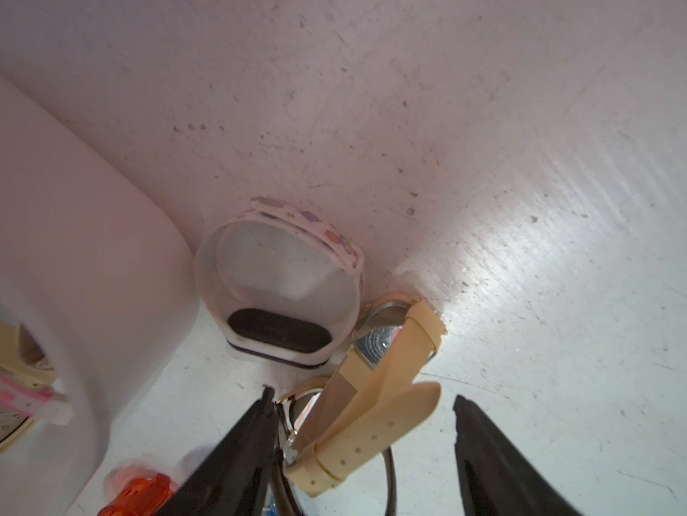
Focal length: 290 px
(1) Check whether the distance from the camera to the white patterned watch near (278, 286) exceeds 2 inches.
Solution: yes
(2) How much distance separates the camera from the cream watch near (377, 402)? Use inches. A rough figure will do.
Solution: 3 inches
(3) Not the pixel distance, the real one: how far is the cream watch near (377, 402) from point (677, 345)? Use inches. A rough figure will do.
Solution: 5 inches
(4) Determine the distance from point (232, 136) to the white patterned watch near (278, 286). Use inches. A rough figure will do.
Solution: 2 inches
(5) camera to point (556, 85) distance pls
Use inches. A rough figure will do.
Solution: 3 inches
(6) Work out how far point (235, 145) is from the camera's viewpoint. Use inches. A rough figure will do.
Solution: 4 inches
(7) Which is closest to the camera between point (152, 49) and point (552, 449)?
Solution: point (152, 49)
